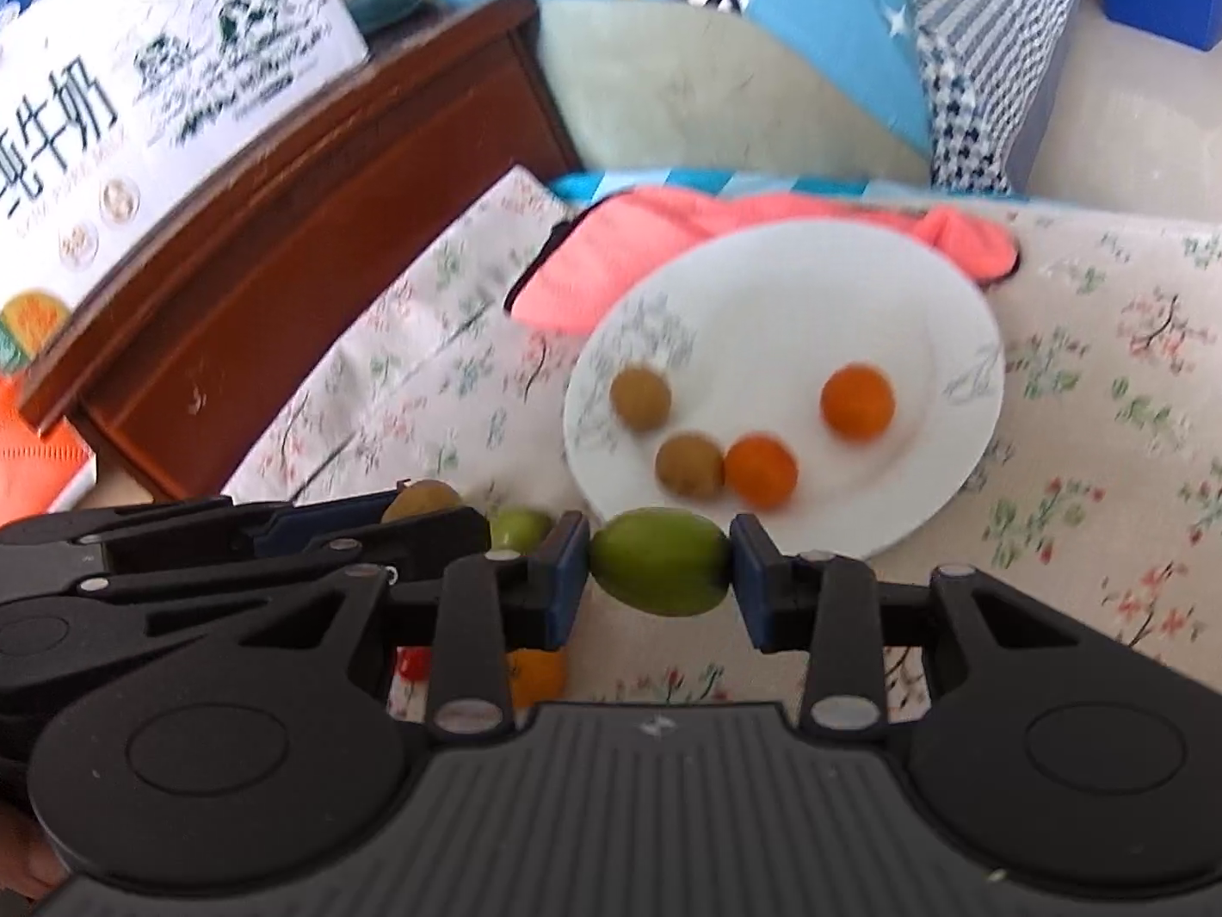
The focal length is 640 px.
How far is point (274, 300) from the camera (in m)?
0.380
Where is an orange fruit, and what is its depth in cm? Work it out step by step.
Pixel: (858, 393)
Edges: (857, 364), (857, 441)
Apparent span = 441 - 364 = 77 px
Physical span ~ 3.1 cm
Distance = focal length * physical span / apparent span = 640 * 3.1 / 77 = 25.8 cm
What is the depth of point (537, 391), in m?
0.355
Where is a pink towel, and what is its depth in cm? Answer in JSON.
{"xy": [638, 231], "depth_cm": 38.7}
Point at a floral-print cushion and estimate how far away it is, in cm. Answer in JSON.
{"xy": [1154, 483], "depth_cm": 19.9}
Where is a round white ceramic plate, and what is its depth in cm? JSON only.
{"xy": [748, 324], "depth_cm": 32.4}
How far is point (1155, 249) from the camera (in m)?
0.276
